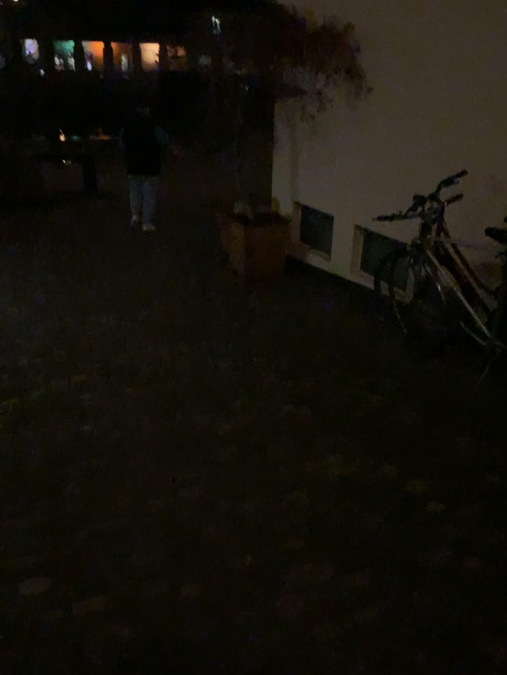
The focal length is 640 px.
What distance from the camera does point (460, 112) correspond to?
13.1ft

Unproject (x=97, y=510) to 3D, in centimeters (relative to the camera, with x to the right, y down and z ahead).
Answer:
(-58, 64, 239)

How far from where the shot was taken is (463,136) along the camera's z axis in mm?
3996

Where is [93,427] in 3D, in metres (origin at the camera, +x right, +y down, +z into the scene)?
(-0.76, 0.43, 3.07)

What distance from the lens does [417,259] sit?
13.2 feet

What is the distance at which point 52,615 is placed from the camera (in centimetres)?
187

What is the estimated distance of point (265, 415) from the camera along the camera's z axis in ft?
10.6

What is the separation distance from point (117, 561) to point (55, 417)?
1227mm

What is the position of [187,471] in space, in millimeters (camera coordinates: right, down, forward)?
(-278, 562, 2684)

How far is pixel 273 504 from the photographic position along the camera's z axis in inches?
96.9

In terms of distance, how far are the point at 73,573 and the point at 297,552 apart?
0.74 metres

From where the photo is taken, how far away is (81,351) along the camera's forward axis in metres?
4.08

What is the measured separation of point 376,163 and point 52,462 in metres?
3.40

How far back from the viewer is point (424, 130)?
4.33 metres

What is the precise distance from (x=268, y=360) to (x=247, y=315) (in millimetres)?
1016

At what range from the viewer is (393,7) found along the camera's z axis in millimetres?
4492
